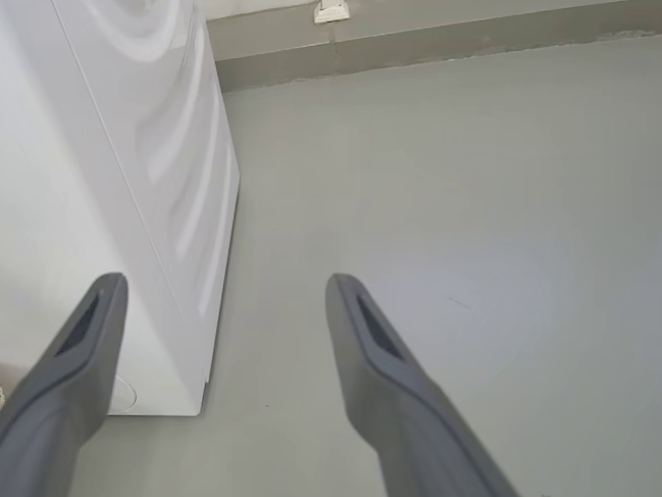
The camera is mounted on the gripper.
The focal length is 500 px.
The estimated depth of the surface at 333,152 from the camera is 848 millimeters.
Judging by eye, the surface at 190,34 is 535 millimeters from the camera.
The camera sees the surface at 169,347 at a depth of 424 millimeters.
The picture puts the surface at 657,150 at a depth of 772 millimeters.
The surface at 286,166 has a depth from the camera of 834 millimeters.
